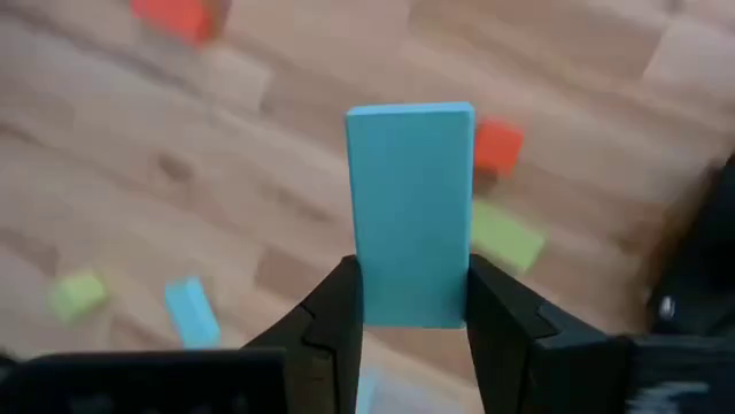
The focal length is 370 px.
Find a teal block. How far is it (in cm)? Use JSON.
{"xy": [409, 139], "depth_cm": 8.5}
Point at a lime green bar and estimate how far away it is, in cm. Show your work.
Position in the image: (503, 237)
Edge pixels: (492, 253), (511, 217)
Size in the image = √((511 − 492)² + (253 − 217)²) = 41 px
Real size ≈ 2.9 cm
Depth = focal length × real size ÷ size in the image = 370 × 2.9 ÷ 41 = 26.2 cm
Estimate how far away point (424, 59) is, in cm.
27.8
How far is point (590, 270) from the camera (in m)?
0.281
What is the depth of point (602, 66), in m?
0.260
